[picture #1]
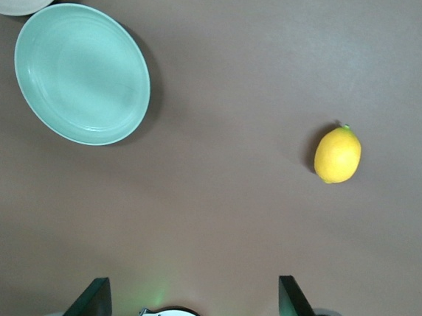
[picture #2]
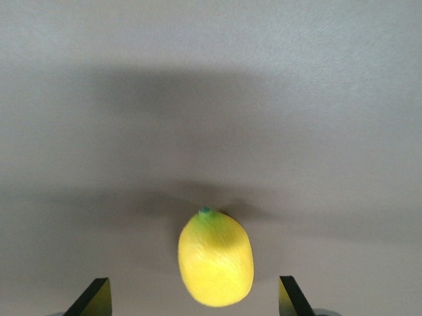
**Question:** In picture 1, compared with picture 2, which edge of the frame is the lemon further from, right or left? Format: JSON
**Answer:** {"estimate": "left"}

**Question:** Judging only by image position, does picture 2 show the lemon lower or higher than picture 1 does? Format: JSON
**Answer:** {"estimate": "lower"}

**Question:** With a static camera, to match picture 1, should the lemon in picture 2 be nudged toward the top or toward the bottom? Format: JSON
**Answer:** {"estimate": "toward the top"}

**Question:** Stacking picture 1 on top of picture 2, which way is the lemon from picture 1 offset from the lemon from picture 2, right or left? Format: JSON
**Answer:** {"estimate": "right"}

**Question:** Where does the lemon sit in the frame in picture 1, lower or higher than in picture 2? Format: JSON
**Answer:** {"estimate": "higher"}

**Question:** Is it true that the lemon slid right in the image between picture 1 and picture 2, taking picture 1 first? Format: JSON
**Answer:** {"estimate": "no"}

